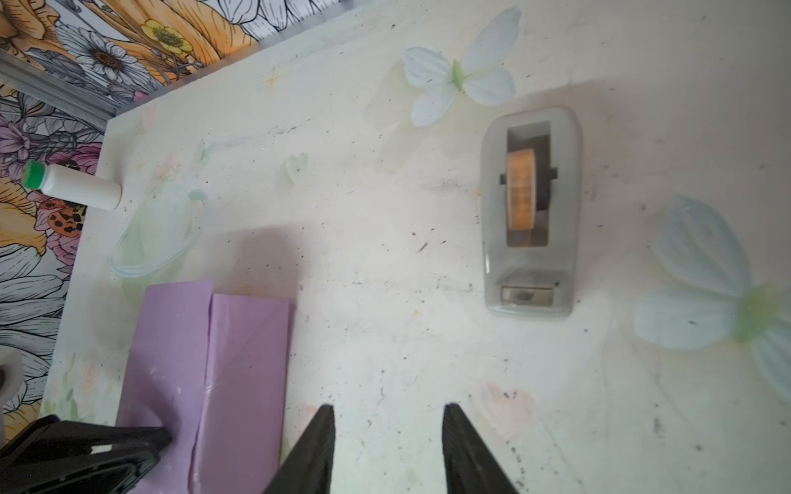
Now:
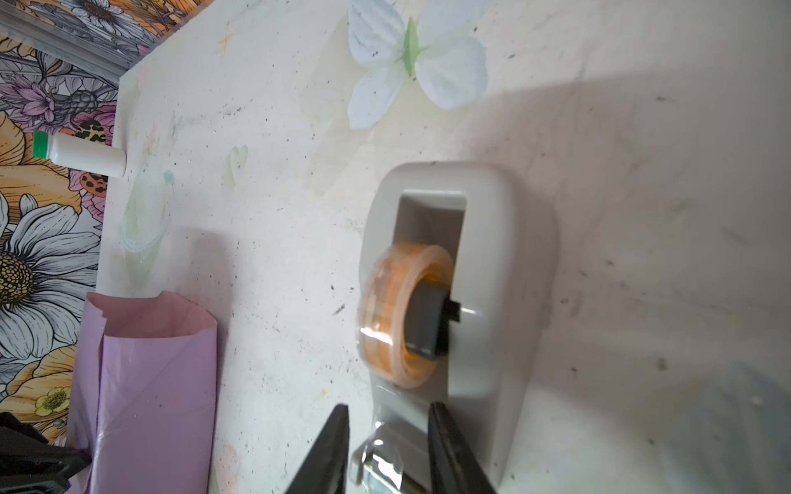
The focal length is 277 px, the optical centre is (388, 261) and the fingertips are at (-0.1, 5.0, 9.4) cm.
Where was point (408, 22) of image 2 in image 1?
[453, 62]
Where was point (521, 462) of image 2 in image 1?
[582, 290]
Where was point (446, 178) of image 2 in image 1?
[535, 114]
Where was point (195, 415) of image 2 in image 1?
[272, 383]
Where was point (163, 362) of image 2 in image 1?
[259, 320]
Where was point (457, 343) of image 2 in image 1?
[555, 193]
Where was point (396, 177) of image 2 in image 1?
[502, 120]
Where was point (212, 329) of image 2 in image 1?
[287, 300]
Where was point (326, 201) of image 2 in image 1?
[399, 177]
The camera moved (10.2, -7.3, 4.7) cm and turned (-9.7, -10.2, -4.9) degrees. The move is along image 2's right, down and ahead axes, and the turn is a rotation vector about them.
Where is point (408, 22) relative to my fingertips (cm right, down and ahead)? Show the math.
Same point in image 1: (453, 62)
Lens distortion: small
With the camera's turn undone = (453, 62) rotated by (9.7, 10.2, 4.9) degrees = (547, -29)
Disparity in x = 547 − 408 = 139 px
Pixels from centre = 547 − 388 = 159 px
Depth = (focal length × move right − pixels from centre × move ahead) ÷ disparity = (277 × 10.2 − 159 × 4.7) ÷ 139 = (2825.4 − 747.3) ÷ 139 = 2078.1 ÷ 139 = 15.0 cm
Right of the camera ≈ 1.1 cm
Down from the camera ≈ -12.2 cm
From the fingertips = (right, down, depth) − fingertips = (1.1, -12.2, 15.0) − (-0.1, 5.0, 9.4) = (1.2, -17.2, 5.6) cm
If I closed now, would that point be between the fingertips? no
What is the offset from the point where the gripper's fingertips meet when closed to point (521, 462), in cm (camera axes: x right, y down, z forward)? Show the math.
Same point in image 1: (582, 290)
Lens distortion: small
With the camera's turn undone = (582, 290) rotated by (9.7, 10.2, 4.9) degrees = (663, 265)
Disparity in y = 265 − 462 = -197 px
Pixels from centre = 265 − 261 = 4 px
Depth = (focal length × move down − pixels from centre × move ahead) ÷ disparity = (277 × (-7.3) − 4 × 4.7) ÷ (-197) = (-2022.1 − 18.8) ÷ (-197) = -2040.9 ÷ (-197) = 10.4 cm
Right of the camera ≈ 5.0 cm
Down from the camera ≈ 7.1 cm
From the fingertips = (right, down, depth) − fingertips = (5.0, 7.1, 10.4) − (-0.1, 5.0, 9.4) = (5.1, 2.1, 1.0) cm
If I closed now, would that point be between the fingertips? no
